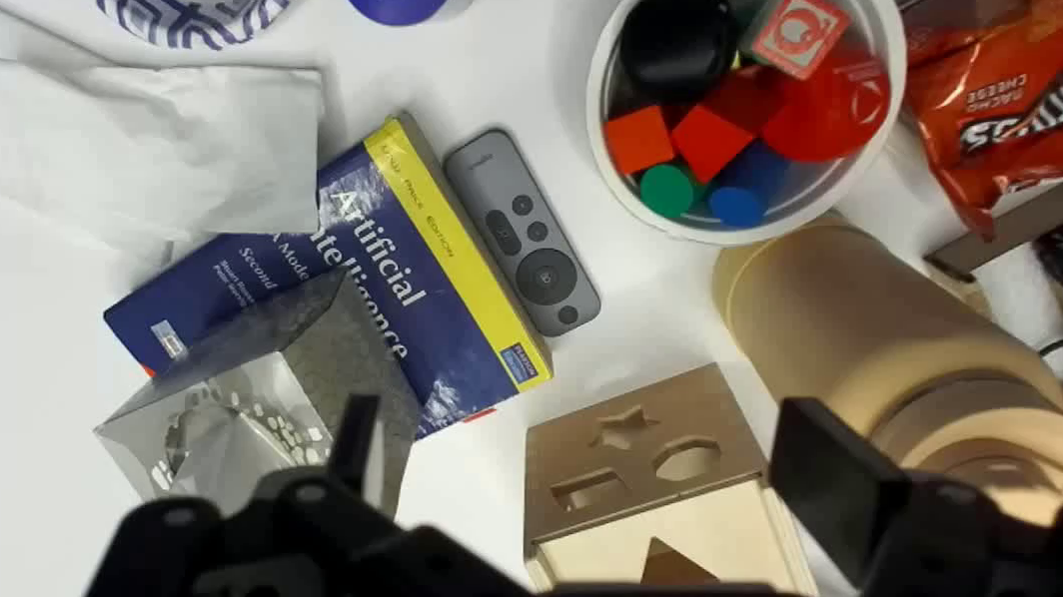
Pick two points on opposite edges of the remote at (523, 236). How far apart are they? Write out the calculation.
Real span ≈ 14.0 cm
Edges: (469, 141), (576, 328)
Apparent span = sqrt((576 - 469)^2 + (328 - 141)^2) = 215 px
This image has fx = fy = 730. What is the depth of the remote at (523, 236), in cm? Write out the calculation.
Distance from the camera = focal length * real span / apparent span = 730 * 14.0 / 215 = 47.5 cm
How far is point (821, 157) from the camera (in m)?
0.370
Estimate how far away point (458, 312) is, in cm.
45.4
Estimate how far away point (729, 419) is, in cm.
43.1
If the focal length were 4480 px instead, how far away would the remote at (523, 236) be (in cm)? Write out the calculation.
Distance from the camera = focal length * real span / apparent span = 4480 * 14.0 / 215 = 291.7 cm
